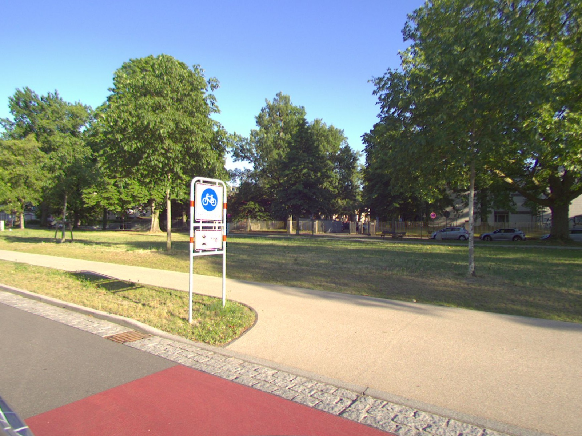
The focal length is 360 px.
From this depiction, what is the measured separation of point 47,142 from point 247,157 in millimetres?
29844

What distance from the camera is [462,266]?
12907 millimetres

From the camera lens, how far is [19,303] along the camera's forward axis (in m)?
7.48

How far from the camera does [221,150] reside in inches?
556

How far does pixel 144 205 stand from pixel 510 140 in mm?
33649

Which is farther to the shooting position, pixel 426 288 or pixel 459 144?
pixel 459 144

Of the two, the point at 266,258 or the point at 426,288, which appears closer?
the point at 426,288

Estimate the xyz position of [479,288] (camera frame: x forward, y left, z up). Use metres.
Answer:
(7.83, -3.98, -1.46)

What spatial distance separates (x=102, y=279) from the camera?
10.3 m

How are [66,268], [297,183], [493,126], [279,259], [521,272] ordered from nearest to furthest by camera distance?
[493,126], [521,272], [66,268], [279,259], [297,183]

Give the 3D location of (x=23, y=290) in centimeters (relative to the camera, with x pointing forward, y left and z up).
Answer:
(883, 668, -177)

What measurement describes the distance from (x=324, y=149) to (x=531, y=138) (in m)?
46.7

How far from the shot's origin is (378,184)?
3023 cm

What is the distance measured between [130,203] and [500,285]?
113 feet

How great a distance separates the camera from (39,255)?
16898 millimetres

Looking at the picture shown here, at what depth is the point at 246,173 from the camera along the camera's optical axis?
60.8 meters

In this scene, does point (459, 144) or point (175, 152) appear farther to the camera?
point (175, 152)

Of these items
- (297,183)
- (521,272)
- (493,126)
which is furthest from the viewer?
(297,183)

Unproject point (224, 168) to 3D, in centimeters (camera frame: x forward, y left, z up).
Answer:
(1462, 270, 196)

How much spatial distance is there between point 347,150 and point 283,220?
1036 inches

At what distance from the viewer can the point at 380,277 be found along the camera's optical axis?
30.4 ft

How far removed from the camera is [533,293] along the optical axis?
735 cm

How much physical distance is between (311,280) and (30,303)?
6.28 metres
